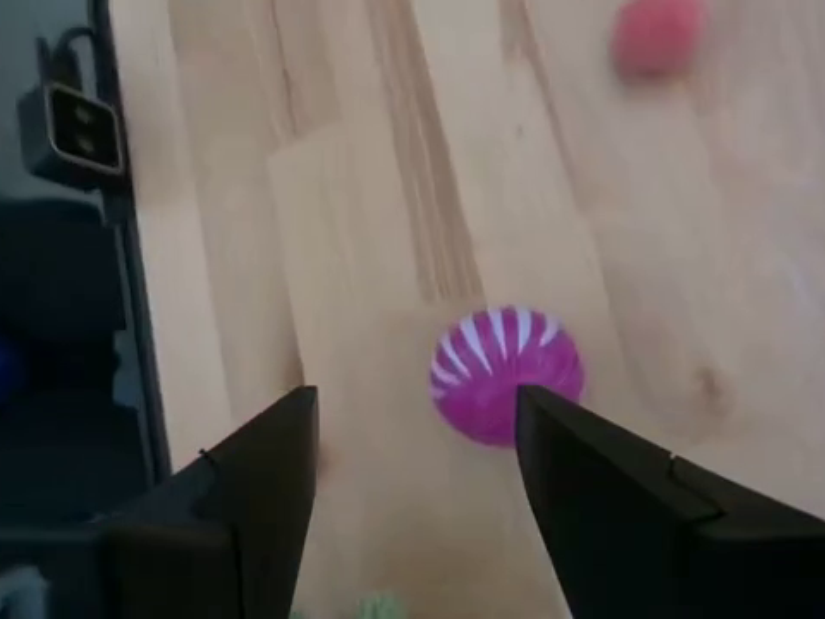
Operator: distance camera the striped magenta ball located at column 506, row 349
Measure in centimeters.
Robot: ~18.6 cm
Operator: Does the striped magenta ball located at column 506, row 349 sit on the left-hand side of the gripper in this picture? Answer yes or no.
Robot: no
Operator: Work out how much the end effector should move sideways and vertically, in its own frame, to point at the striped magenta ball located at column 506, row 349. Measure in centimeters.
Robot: right 3.8 cm, down 2.1 cm
